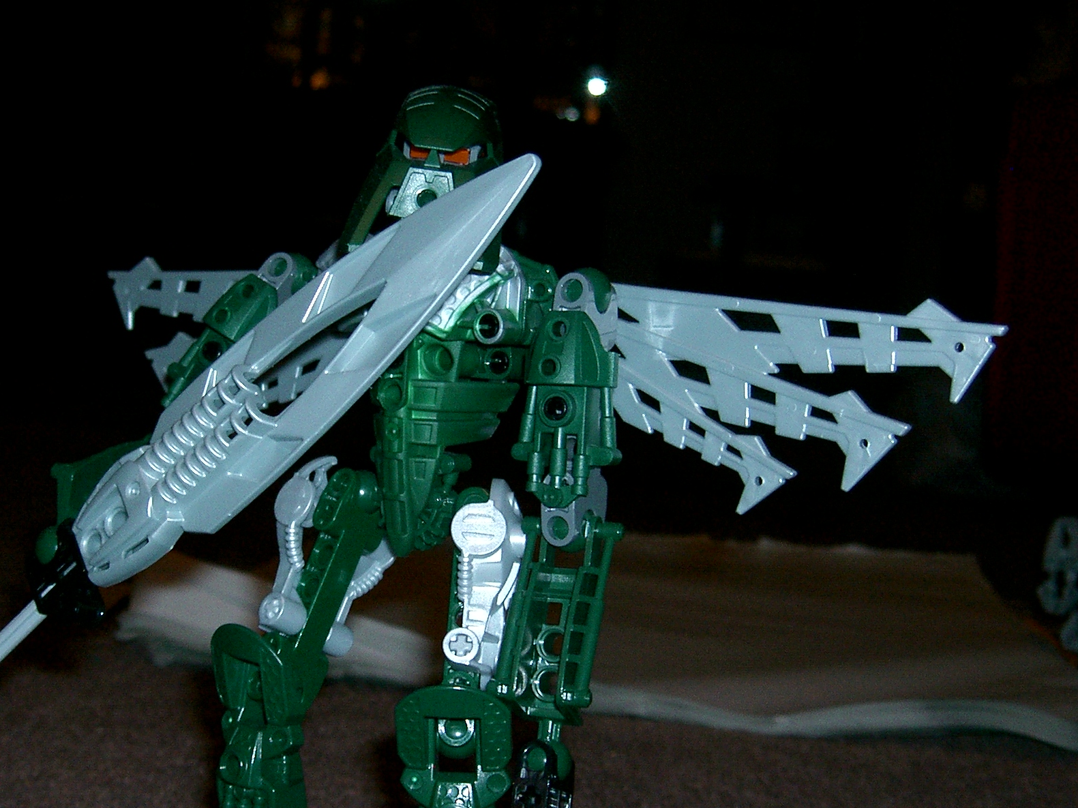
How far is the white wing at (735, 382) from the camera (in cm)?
38.8
